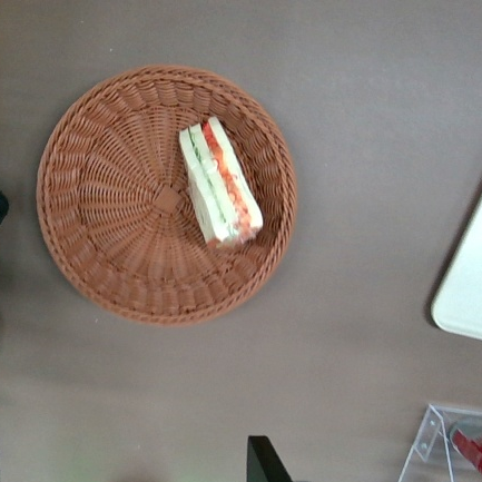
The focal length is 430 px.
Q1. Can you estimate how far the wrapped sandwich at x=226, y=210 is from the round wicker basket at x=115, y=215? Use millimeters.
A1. 156

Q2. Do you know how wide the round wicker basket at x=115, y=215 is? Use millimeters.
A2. 289

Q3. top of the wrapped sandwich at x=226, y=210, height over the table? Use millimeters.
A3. 122

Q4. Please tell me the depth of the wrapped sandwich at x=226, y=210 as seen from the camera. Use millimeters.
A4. 429

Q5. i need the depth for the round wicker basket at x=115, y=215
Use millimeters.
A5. 522

